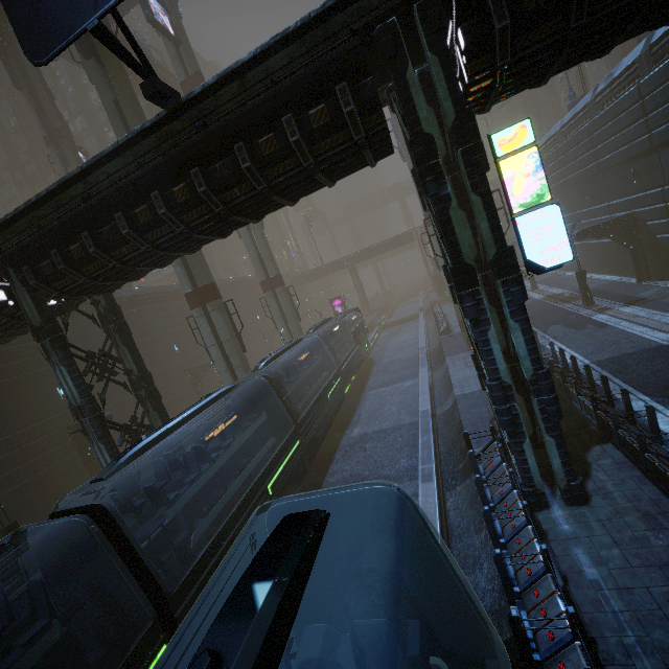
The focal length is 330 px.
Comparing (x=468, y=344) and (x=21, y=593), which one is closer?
(x=21, y=593)

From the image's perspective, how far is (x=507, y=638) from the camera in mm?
6629

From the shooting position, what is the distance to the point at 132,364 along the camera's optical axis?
14062 mm

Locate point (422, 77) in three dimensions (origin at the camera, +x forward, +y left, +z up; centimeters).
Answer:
(934, -247, 717)

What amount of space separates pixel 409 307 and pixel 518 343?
56283 millimetres

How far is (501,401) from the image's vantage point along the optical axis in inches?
323

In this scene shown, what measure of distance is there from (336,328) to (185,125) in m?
18.9

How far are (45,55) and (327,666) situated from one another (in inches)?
416

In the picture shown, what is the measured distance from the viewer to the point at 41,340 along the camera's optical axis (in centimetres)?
1149

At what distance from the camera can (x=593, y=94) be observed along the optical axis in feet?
79.6

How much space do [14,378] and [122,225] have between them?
19.2 metres

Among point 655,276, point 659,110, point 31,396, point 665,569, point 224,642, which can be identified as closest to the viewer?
point 224,642

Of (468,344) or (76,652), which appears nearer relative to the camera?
(76,652)

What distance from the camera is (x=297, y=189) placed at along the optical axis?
945cm

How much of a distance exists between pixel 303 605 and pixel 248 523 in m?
6.47

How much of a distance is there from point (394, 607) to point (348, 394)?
2245cm

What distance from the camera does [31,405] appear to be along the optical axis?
21406mm

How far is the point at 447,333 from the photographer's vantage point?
96.1ft

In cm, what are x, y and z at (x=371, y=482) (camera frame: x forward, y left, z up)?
(414, -46, -183)

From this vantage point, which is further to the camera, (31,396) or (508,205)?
(31,396)

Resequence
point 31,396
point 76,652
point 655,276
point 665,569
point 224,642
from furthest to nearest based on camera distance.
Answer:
point 655,276 > point 31,396 > point 76,652 > point 665,569 > point 224,642

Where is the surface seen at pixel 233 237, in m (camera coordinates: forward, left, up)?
(77.75, 23.45, 22.47)

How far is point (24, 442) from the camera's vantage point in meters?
20.3
